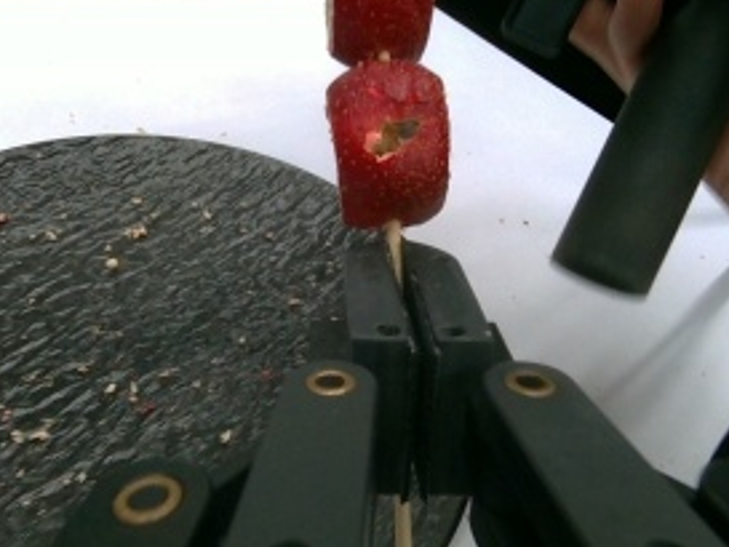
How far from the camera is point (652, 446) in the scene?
0.760 feet

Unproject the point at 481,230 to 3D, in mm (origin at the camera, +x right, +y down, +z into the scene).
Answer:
(61, -23, 306)

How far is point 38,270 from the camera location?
0.194 m

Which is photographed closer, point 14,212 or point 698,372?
point 14,212

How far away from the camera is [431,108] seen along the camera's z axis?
97 mm

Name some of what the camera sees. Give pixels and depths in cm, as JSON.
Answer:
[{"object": "thin wooden skewer", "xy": [391, 252], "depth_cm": 10.7}, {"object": "plate", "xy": [41, 340], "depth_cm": 17.8}]

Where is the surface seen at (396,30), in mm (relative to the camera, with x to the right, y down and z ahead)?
(6, -43, 103)

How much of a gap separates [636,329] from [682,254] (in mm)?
89

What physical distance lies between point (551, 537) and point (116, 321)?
0.558 ft

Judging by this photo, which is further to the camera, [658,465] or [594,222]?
[658,465]

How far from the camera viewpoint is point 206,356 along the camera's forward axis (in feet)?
0.633

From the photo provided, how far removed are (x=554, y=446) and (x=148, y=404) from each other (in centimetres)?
14.3

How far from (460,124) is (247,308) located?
0.234m

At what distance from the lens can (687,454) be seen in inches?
9.16

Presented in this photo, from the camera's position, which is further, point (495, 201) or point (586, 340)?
point (495, 201)

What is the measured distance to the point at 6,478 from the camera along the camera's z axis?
0.146 metres

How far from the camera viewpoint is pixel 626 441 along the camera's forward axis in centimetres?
6.2

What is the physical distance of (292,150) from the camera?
310 millimetres
